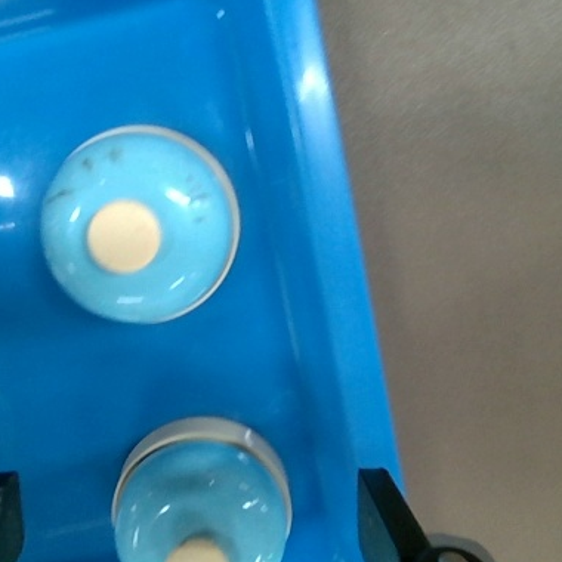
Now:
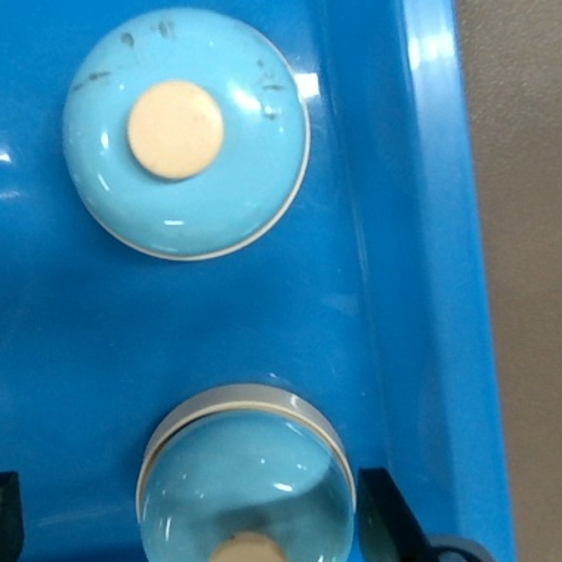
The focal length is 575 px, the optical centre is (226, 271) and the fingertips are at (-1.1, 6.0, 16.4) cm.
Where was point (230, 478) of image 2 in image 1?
[186, 495]
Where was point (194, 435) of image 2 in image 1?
[158, 461]
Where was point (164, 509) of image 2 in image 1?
[134, 521]
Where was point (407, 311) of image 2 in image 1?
[320, 358]
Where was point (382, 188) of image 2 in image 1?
[297, 261]
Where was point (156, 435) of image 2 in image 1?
[128, 460]
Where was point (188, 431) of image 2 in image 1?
[154, 457]
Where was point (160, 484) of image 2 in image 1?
[131, 501]
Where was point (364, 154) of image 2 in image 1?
[284, 232]
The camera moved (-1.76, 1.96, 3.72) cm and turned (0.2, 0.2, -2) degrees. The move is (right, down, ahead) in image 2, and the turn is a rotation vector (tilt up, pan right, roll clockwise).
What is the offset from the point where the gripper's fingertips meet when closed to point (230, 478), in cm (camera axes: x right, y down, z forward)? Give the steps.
In image 1: (186, 495)
Lens distortion: small
With the camera's turn undone = (186, 495) rotated by (-0.2, -0.2, 2) degrees = (176, 496)
Parallax in x = 176 - 230 = -54 px
Pixels from centre = 176 - 226 = -50 px
Depth = (focal length * move right - pixels from centre * move ahead) / parallax = (575 * (-1.76) - (-50) * 3.72) / (-54) = (-1012 - (-186)) / (-54) = -826 / (-54) = 15.3 cm
Right of the camera = (x - centre x) * depth / focal length = (230 - 226) * 15.3 / 575 = 0.1 cm
Down from the camera = (y - centre y) * depth / focal length = (478 - 271) * 15.3 / 575 = 5.5 cm
Offset = (right, down, depth) - fingertips = (0.1, 5.5, 15.3) - (-1.1, 6.0, 16.4) = (1.2, -0.5, -1.1) cm
Is that point where the fingertips would close? yes
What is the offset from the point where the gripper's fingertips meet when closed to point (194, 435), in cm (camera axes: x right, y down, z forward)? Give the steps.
In image 1: (158, 461)
Lens distortion: small
With the camera's turn undone = (158, 461) rotated by (-0.2, -0.2, 2) degrees = (149, 461)
Parallax in x = 149 - 194 = -45 px
Pixels from centre = 149 - 226 = -77 px
Depth = (focal length * move right - pixels from centre * move ahead) / parallax = (575 * (-1.76) - (-77) * 3.72) / (-45) = (-1012 - (-286.44)) / (-45) = -725.56 / (-45) = 16.1 cm
Right of the camera = (x - centre x) * depth / focal length = (194 - 226) * 16.1 / 575 = -0.9 cm
Down from the camera = (y - centre y) * depth / focal length = (435 - 271) * 16.1 / 575 = 4.6 cm
Offset = (right, down, depth) - fingertips = (-0.9, 4.6, 16.1) - (-1.1, 6.0, 16.4) = (0.2, -1.4, -0.3) cm
Is that point where the fingertips would close? maybe
